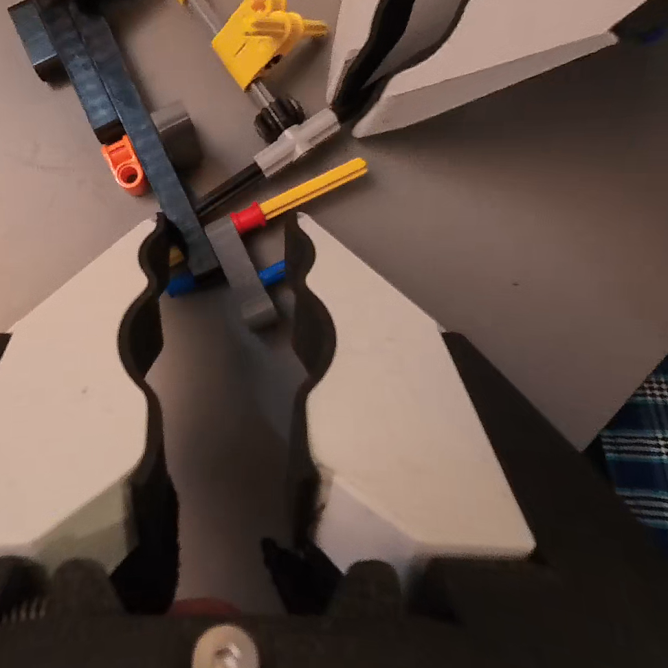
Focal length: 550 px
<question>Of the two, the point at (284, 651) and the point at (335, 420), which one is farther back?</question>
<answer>The point at (335, 420).</answer>
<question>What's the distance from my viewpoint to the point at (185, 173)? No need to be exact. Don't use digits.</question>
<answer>Fifteen centimetres.</answer>
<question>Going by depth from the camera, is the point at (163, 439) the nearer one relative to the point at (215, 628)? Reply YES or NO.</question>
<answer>NO.</answer>
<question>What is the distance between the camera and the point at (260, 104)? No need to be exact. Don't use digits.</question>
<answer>Fifteen centimetres.</answer>
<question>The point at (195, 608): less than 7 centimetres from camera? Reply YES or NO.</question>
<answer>NO.</answer>
